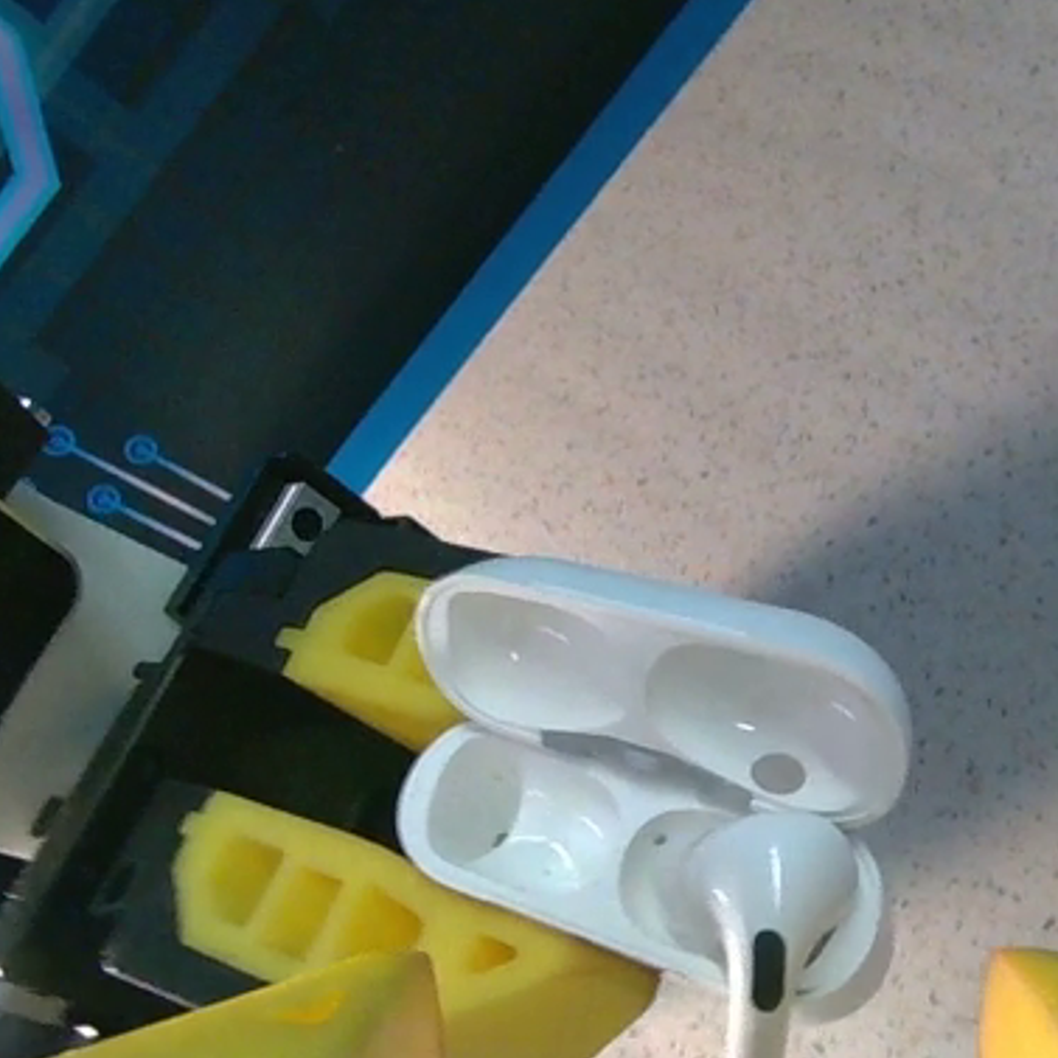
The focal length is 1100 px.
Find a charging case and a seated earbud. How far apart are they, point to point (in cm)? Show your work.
Charging case: pixel (641, 711), depth ≈ 12.3 cm
Seated earbud: pixel (773, 879), depth ≈ 11.1 cm
Offset across the image ≈ 2.1 cm
Depth offset = 12.3 - 11.1 = 1.2 cm
Distance = sqrt(offset across the image^2 + depth offset^2) = sqrt(2.1^2 + 1.2^2) = 2.4 cm
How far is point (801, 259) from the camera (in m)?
0.503
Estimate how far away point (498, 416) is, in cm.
59.2
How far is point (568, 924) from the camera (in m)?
0.121
